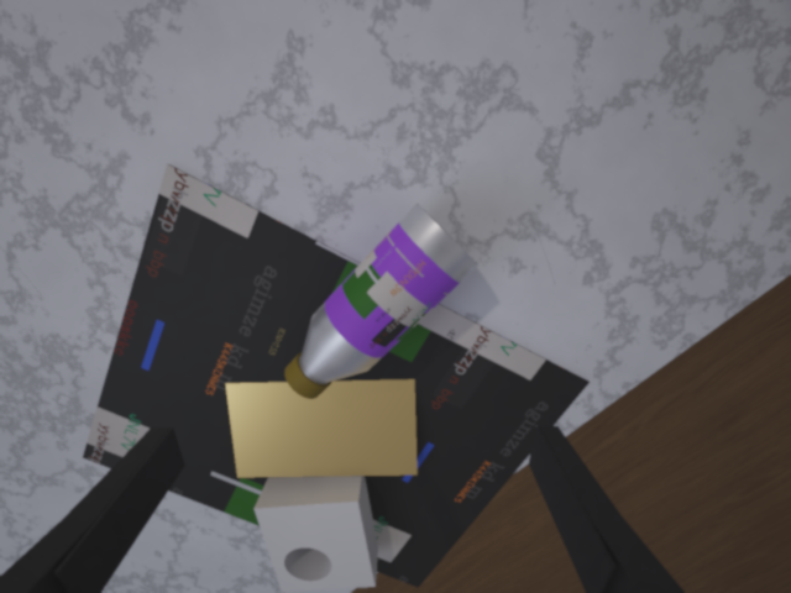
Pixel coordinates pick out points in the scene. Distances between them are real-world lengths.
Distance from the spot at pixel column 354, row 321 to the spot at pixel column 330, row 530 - 190 millimetres
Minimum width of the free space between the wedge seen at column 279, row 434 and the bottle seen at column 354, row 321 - 17 millimetres
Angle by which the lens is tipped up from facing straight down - 19°
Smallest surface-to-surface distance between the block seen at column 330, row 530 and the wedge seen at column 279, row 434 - 5 millimetres
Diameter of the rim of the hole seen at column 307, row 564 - 40 millimetres
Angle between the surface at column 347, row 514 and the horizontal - 0°
